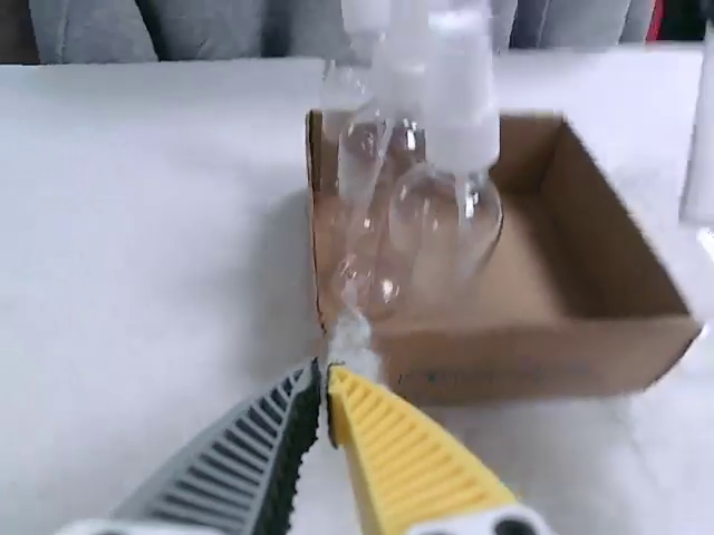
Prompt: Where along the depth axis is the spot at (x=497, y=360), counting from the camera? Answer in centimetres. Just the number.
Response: 25.1

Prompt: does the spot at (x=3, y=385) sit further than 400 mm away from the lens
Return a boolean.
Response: false

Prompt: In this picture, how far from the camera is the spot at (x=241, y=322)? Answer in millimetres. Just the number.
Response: 304

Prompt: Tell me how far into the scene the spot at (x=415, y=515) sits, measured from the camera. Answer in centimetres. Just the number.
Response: 8.2

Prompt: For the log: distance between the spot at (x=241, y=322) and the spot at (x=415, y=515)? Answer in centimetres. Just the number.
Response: 23.6

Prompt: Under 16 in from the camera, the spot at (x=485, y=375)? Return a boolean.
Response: true

